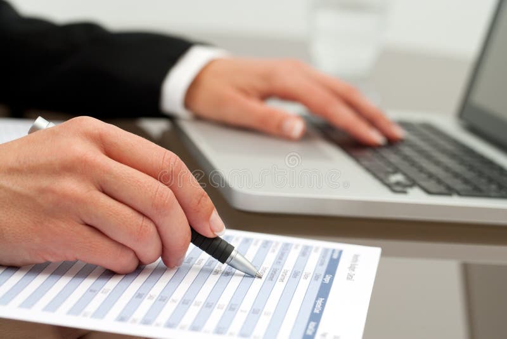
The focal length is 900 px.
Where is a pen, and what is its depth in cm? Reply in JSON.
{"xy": [197, 239], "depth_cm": 43.1}
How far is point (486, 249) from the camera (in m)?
0.480
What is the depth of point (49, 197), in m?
0.413
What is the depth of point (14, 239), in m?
0.414
